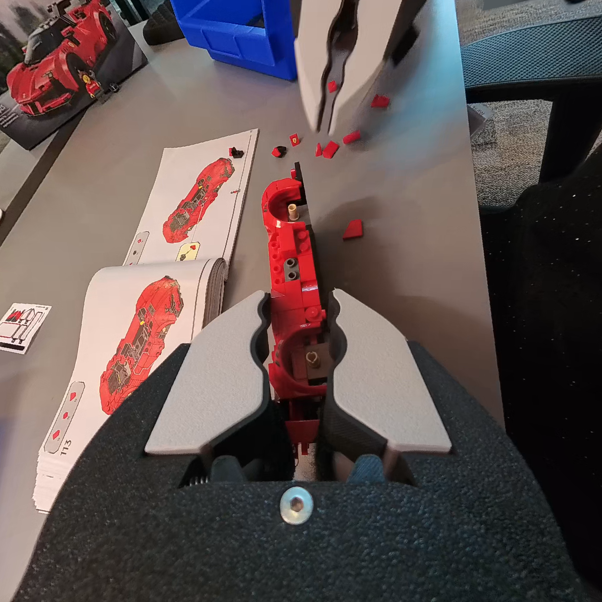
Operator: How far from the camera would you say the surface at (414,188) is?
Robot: 22.6 centimeters
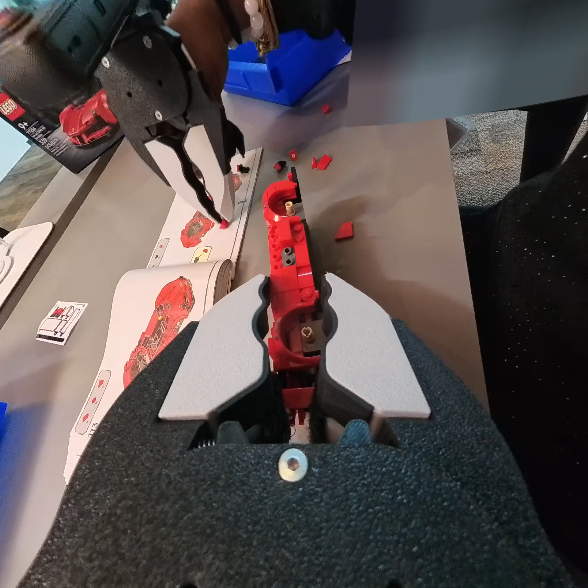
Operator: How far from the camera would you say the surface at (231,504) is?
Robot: 4.5 centimeters
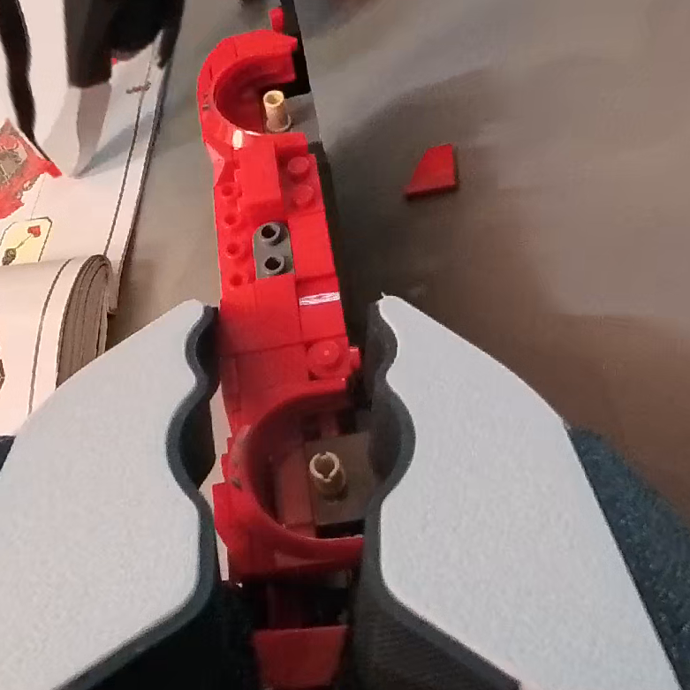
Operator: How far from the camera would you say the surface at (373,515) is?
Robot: 8.2 centimeters
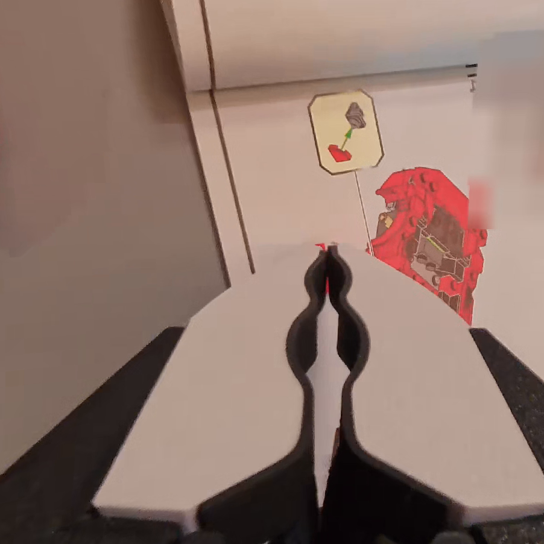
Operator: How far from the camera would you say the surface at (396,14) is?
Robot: 14.2 centimeters
